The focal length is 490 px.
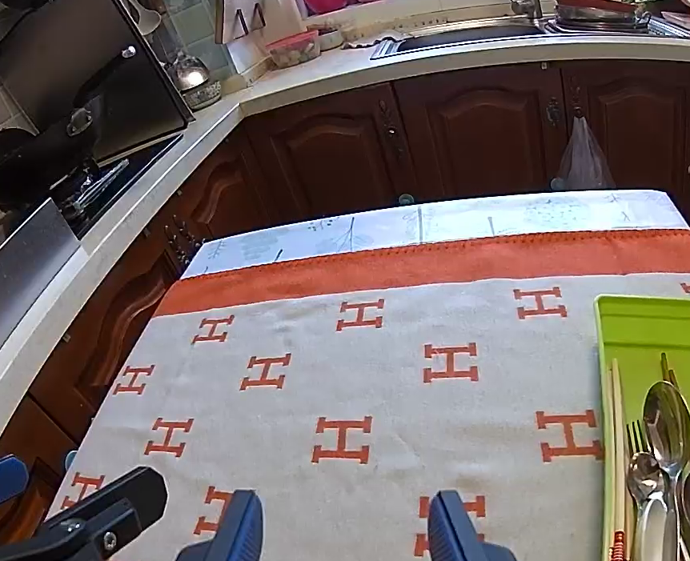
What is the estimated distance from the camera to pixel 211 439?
1.321ft

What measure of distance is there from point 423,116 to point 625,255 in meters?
0.682

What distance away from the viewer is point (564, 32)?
3.183 feet

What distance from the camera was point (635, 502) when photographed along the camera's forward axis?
0.245 meters

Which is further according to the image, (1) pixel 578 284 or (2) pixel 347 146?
(2) pixel 347 146

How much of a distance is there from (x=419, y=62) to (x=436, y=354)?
77.0cm

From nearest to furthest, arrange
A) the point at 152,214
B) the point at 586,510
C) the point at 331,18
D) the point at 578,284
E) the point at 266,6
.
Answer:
the point at 586,510
the point at 578,284
the point at 152,214
the point at 266,6
the point at 331,18

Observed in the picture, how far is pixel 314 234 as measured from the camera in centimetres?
65.1

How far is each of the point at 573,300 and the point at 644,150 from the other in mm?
797

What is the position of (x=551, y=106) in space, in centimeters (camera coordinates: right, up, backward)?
(44.1, 40.0, -95.9)

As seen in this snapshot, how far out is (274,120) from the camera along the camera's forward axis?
109.1 centimetres

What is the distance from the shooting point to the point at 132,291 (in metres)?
0.688

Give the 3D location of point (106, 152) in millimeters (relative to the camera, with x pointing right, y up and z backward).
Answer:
(-586, 343, -1092)

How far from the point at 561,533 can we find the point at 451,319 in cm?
22.4

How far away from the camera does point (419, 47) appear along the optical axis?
1082 mm

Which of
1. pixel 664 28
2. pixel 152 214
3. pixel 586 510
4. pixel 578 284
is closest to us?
pixel 586 510

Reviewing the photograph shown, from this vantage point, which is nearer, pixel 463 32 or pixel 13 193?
pixel 13 193

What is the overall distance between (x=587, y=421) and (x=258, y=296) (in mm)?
381

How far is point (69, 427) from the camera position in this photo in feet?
1.729

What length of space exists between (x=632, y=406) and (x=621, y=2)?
3.639 ft

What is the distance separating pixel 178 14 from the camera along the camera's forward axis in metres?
1.098

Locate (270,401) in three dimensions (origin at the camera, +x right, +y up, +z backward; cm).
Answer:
(-6.6, -10.6, -42.1)
